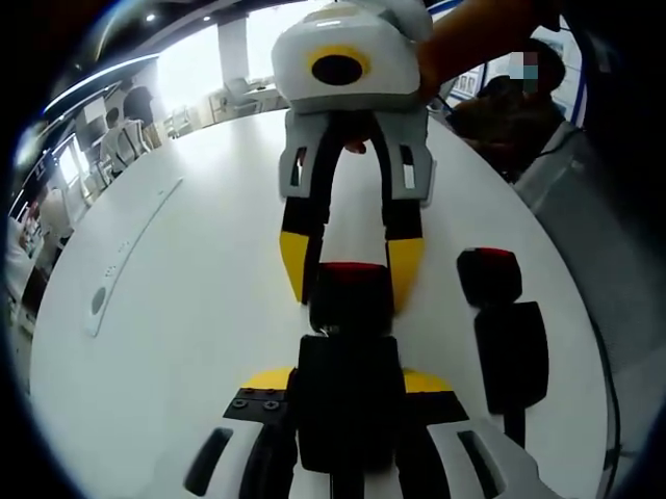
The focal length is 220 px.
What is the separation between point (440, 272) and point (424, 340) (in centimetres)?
6.1

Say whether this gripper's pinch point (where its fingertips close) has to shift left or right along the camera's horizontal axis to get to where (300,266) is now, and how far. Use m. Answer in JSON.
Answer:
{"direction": "left", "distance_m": 0.032}

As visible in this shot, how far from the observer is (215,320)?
14.3 cm

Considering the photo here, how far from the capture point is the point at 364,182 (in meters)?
0.251

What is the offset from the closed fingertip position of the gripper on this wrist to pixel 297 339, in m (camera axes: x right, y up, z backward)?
(-0.035, 0.010, -0.022)

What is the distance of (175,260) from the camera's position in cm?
18.0

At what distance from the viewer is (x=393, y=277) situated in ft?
0.423

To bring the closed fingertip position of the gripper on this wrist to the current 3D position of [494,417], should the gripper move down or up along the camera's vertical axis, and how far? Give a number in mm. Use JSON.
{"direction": "down", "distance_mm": 43}

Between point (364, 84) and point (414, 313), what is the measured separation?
0.489 ft

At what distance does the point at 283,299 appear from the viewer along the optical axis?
0.512 feet

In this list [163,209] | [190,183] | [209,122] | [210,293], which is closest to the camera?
[210,293]

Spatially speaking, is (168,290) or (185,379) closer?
(185,379)

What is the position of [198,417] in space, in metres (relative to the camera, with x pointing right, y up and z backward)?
(-0.099, -0.102, -0.098)

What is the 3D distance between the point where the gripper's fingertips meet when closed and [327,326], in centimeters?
2.9

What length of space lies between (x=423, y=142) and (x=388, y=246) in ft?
0.222

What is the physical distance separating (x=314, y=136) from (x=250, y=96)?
205.8cm

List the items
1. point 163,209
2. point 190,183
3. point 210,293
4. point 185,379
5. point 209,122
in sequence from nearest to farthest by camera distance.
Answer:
point 185,379 < point 210,293 < point 163,209 < point 190,183 < point 209,122

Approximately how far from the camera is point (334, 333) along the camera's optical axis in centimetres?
11.7

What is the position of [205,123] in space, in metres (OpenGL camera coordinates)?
(-2.358, 2.424, -2.571)

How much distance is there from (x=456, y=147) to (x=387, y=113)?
0.349 metres

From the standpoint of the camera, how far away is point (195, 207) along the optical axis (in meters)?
0.234

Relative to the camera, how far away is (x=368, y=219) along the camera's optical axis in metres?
0.208

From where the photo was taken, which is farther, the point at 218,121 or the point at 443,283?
the point at 218,121

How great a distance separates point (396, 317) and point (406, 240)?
0.185 feet

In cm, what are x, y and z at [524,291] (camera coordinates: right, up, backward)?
(17.0, -2.4, -15.6)

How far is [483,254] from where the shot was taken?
0.472 feet
